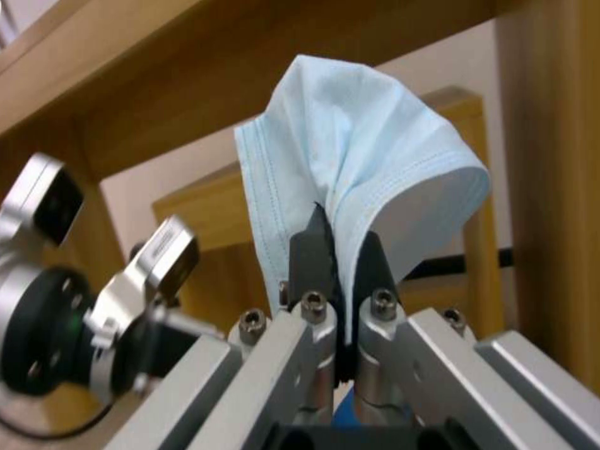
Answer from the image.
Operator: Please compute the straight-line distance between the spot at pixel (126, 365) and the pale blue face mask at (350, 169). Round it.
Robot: ~18 cm
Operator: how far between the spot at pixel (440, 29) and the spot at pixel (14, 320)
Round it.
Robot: Looks like 71 cm.
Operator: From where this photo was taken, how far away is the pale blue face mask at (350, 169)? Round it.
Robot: Approximately 14 cm.
